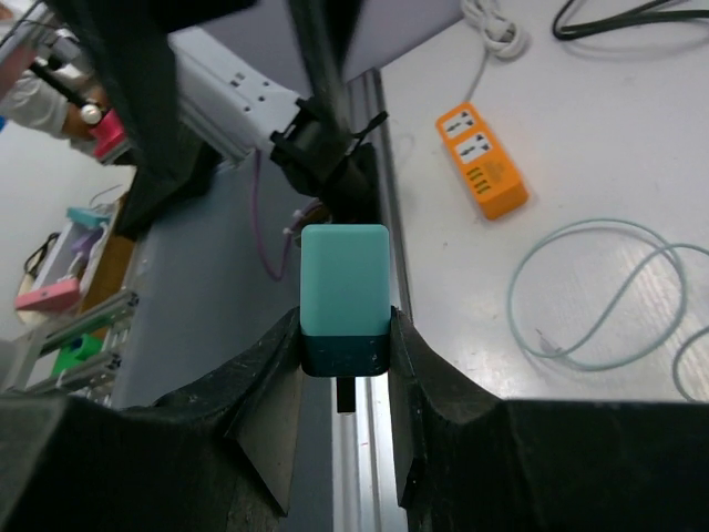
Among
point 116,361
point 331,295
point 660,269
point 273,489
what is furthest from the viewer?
point 116,361

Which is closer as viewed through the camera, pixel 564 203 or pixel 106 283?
pixel 564 203

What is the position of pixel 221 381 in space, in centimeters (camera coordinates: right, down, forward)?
(-2.7, 2.3, 8.3)

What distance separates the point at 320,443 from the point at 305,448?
0.353 meters

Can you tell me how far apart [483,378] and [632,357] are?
0.372ft

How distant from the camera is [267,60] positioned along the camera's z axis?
0.710 meters

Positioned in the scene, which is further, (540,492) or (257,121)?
(257,121)

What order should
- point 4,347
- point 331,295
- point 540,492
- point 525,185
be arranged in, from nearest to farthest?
1. point 540,492
2. point 331,295
3. point 525,185
4. point 4,347

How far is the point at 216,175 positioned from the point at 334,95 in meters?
0.799

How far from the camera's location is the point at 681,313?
31.6 cm

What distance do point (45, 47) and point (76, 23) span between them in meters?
0.901

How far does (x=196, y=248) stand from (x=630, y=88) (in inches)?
26.21

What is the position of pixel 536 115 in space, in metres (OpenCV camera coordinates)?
(0.196, -0.167, 0.488)

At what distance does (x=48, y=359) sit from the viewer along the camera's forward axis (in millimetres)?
861

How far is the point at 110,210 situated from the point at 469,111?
1122 millimetres

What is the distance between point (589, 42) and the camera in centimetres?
49.8

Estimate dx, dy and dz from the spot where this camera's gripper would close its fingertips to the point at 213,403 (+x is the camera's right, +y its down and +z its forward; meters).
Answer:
(-0.019, 0.004, -0.079)

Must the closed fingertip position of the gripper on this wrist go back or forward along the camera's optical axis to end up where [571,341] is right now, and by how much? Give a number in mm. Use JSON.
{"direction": "forward", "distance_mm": 200}

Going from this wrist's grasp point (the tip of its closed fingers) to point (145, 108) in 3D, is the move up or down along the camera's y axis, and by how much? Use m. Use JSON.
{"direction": "up", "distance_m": 0.065}

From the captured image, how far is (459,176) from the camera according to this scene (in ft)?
1.661

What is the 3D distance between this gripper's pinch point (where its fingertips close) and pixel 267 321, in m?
0.431

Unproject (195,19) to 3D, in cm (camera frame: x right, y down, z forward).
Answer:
(-6.5, -9.5, 16.7)

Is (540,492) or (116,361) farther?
(116,361)

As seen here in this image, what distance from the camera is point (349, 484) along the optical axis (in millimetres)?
386

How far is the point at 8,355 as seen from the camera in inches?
31.82

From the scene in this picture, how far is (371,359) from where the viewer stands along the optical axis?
0.126 meters

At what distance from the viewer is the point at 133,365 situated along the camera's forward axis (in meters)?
0.683
